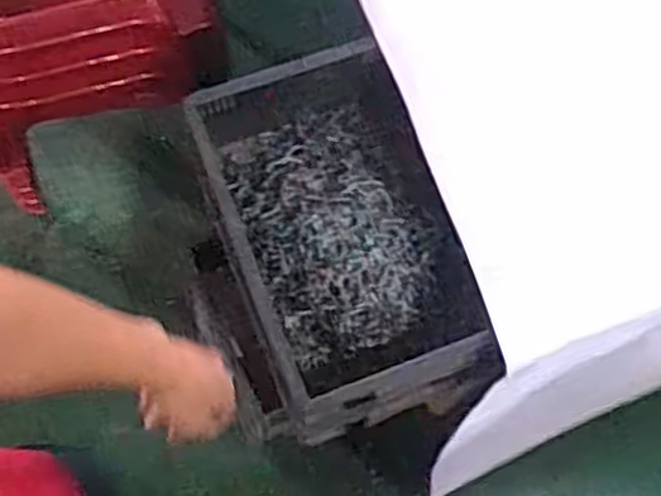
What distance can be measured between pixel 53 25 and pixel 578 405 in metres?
0.881

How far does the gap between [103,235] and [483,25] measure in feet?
2.414

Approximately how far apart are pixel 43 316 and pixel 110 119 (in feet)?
3.040

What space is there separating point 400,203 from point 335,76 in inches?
5.87

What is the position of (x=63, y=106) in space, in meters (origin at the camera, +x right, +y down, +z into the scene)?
(-0.299, -0.158, 1.012)

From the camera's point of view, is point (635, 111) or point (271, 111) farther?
point (635, 111)

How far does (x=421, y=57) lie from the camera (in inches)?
45.86

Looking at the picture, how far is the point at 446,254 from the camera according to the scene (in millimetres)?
945

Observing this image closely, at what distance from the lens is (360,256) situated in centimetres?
90.7

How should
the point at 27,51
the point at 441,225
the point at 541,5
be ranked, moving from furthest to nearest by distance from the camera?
1. the point at 541,5
2. the point at 441,225
3. the point at 27,51

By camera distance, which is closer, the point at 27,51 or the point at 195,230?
the point at 27,51

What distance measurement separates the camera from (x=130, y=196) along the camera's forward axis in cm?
147.3

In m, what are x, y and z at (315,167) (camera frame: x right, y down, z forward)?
(-0.016, -0.087, 0.975)

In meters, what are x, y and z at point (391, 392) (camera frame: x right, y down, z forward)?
(0.061, 0.144, 0.899)

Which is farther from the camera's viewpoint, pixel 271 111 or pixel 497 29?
pixel 497 29

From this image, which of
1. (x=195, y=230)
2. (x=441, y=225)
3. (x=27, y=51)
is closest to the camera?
(x=27, y=51)

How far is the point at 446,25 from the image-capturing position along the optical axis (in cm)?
115.4

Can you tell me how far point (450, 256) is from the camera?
3.101ft

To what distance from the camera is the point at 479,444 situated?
128.6 centimetres

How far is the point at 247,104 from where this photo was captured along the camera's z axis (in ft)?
3.126

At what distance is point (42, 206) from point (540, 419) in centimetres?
83.6

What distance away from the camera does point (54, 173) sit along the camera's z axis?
1.429 meters

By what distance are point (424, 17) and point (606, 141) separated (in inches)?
11.88
